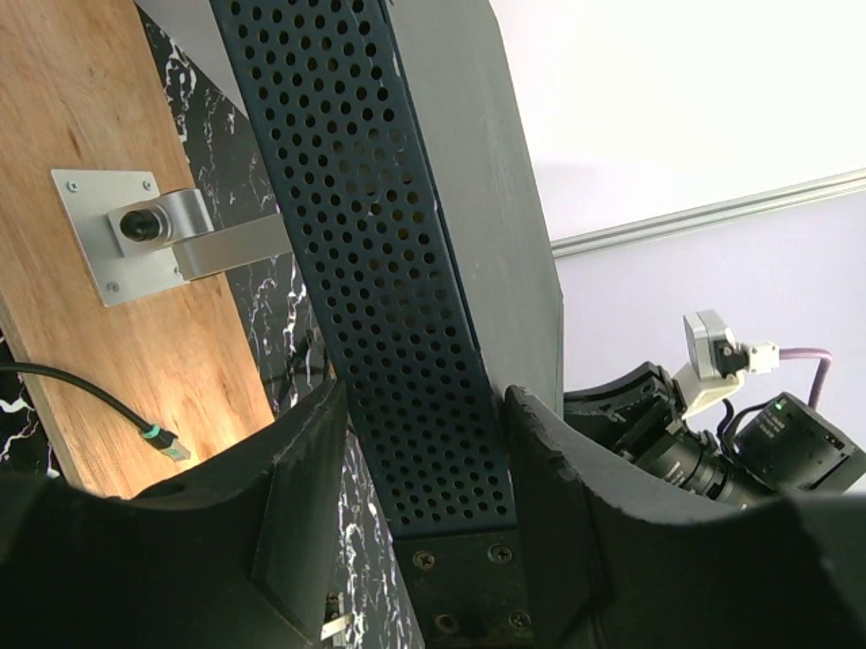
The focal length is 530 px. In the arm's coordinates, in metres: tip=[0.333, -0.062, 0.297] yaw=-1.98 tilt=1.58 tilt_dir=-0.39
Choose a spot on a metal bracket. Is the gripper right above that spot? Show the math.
Metal bracket: at (145, 242)
Where the gripper would land: (428, 397)
Offset right in the image ≈ 0.049 m (measured parallel to the ground, though from here the point appears left of the landing spot)
Offset up in the image ≈ 0.225 m
Image right, in the arm's axes = (cos(yaw), sin(yaw)) = (cos(-1.98), sin(-1.98)) = (-0.398, -0.917)
Image up, in the arm's axes = (-sin(yaw), cos(yaw)) = (0.917, -0.398)
Move = offset right * image right + offset up * image up = 0.049 * (-0.398, -0.917) + 0.225 * (0.917, -0.398) = (0.187, -0.134) m
Goal = tip + move = (0.333, -0.062) + (0.187, -0.134) = (0.520, -0.196) m
Length of the move = sqrt(0.187^2 + (-0.134)^2) = 0.230 m
Lined up (within 0.02 m)? 0.230 >= 0.02, so no
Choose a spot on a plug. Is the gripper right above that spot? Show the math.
Plug: at (164, 440)
Where the gripper would land: (428, 397)
Offset right in the image ≈ 0.148 m (measured parallel to the ground, though from here the point appears left of the landing spot)
Offset up in the image ≈ 0.116 m (measured parallel to the ground, though from here the point appears below the landing spot)
Image right, in the arm's axes = (cos(yaw), sin(yaw)) = (cos(-1.98), sin(-1.98)) = (-0.398, -0.917)
Image up, in the arm's axes = (-sin(yaw), cos(yaw)) = (0.917, -0.398)
Move = offset right * image right + offset up * image up = 0.148 * (-0.398, -0.917) + 0.116 * (0.917, -0.398) = (0.047, -0.182) m
Goal = tip + move = (0.333, -0.062) + (0.047, -0.182) = (0.380, -0.244) m
Length of the move = sqrt(0.047^2 + (-0.182)^2) = 0.188 m
Lined up (within 0.02 m)? 0.188 >= 0.02, so no
